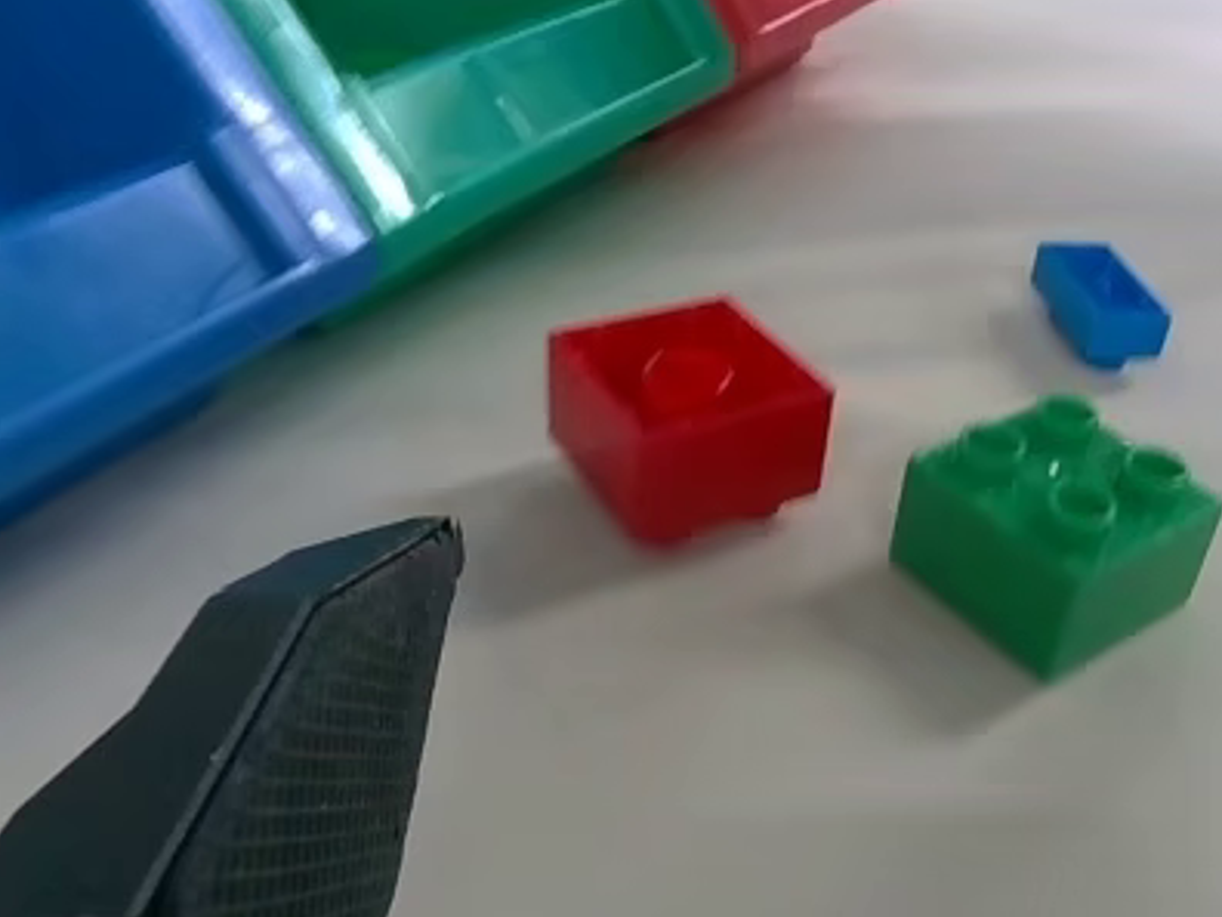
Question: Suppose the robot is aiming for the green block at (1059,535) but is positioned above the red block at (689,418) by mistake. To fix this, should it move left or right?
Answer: right

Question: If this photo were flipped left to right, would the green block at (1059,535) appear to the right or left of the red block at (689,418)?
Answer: left

